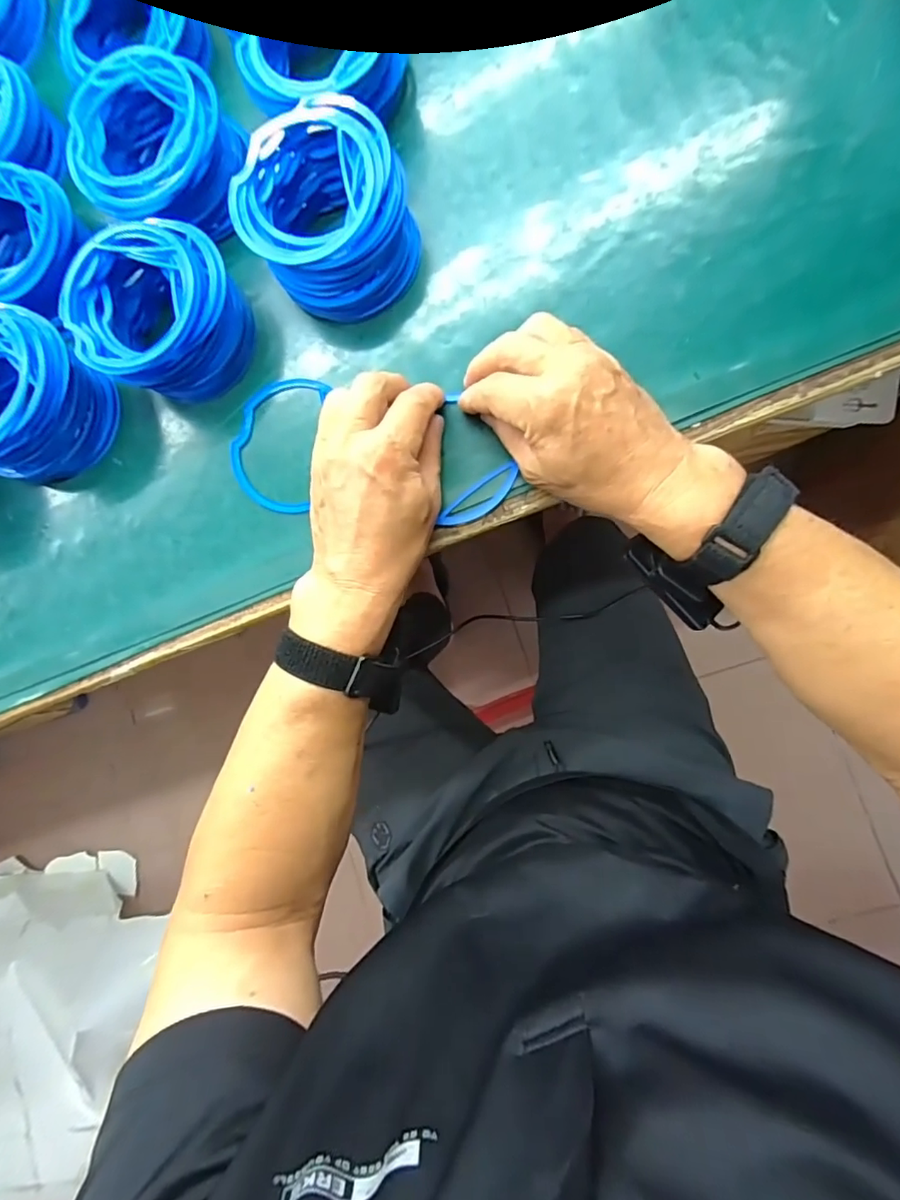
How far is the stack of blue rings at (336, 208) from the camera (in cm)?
34.6
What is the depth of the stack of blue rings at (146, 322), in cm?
36.1
